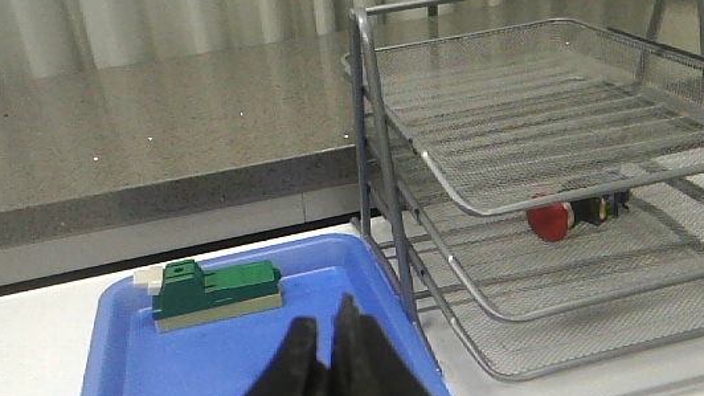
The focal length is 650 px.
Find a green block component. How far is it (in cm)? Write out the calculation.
Location: (192, 289)
Edge pixels: (154, 298), (280, 274)
Apparent size = sqrt((280 - 154)^2 + (298 - 274)^2) = 128 px
True size: about 11.7 cm
Distance = focal length * true size / apparent size = 650 * 11.7 / 128 = 59.4 cm
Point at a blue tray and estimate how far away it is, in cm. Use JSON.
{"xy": [151, 379], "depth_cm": 54.3}
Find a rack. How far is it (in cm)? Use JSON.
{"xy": [503, 123], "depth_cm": 54.9}
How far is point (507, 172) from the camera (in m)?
0.46
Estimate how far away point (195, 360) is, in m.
0.56
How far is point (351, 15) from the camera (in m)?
0.50
